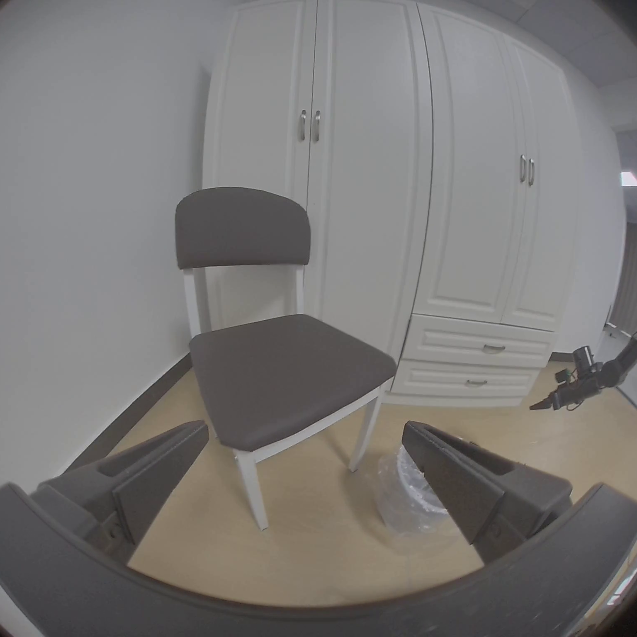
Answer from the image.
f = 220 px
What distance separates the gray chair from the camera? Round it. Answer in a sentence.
The camera sees the gray chair at a depth of 14 inches.
